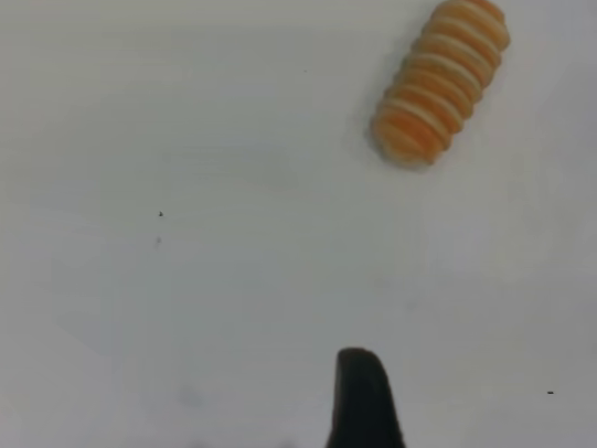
(1) Test: the bread width greater than 1 inch?
Solution: yes
(2) Range to the bread? A rough figure will do.
Solution: 19 inches
(3) Give the true size of the bread along its longest axis. A rough figure will do.
Solution: 6 inches
